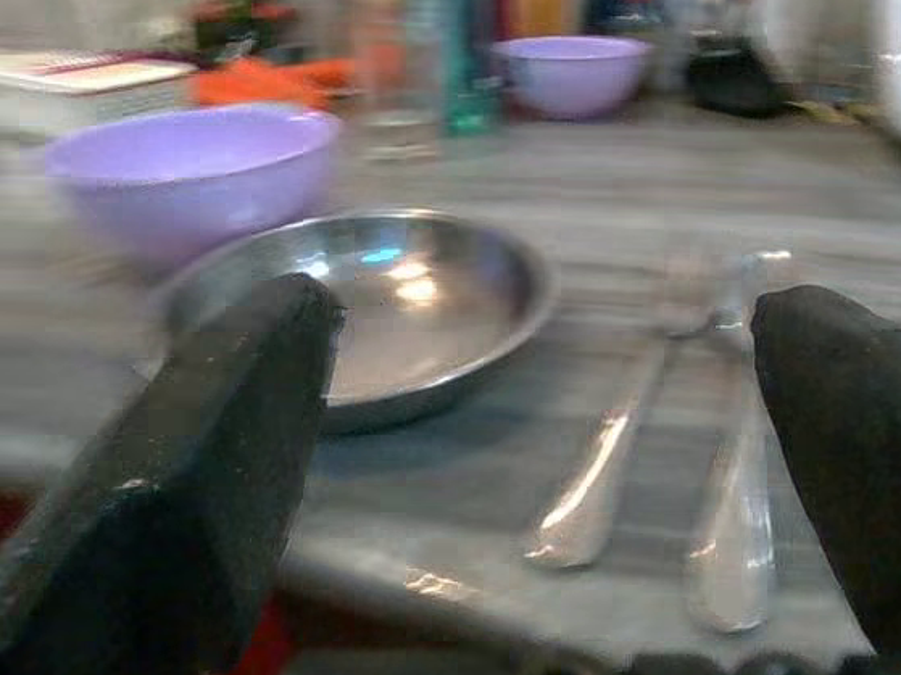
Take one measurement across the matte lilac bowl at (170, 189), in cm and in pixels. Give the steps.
True size ≈ 12.2 cm
Opposite edges: (71, 202), (333, 169)
Size in the image = √((333 − 71)² + (202 − 169)²) = 264 px
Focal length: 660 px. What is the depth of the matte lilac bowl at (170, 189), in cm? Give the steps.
Distance = focal length × true size / size in the image = 660 × 12.2 / 264 = 30.5 cm
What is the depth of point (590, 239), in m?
0.377
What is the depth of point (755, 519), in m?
0.198
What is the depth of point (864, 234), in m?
0.384
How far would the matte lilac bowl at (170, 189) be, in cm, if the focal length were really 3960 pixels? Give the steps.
Distance = focal length × true size / size in the image = 3960 × 12.2 / 264 = 183.0 cm
